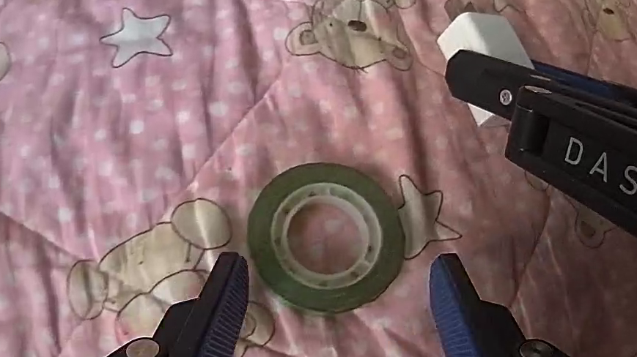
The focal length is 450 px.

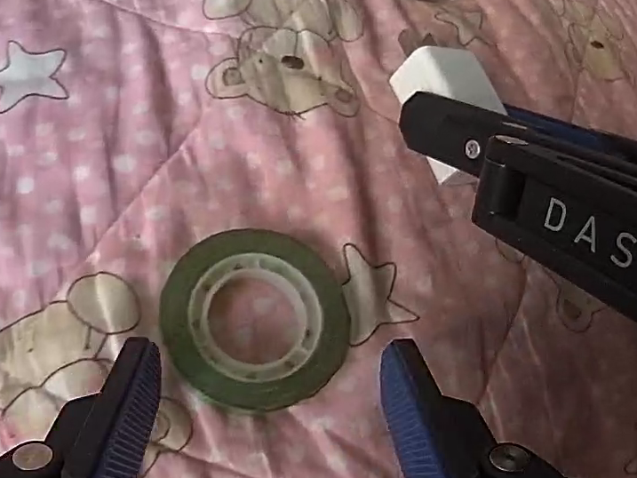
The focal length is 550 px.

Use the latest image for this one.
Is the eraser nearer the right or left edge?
right

